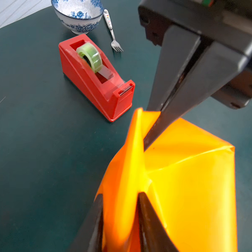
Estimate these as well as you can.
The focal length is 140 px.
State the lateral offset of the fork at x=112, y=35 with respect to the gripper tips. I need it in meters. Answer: left 0.019 meters
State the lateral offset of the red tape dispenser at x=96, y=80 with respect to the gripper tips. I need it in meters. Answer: left 0.040 meters
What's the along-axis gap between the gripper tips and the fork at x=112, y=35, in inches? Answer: 15.1 inches
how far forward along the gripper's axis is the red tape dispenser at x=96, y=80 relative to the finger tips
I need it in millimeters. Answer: 184 millimeters
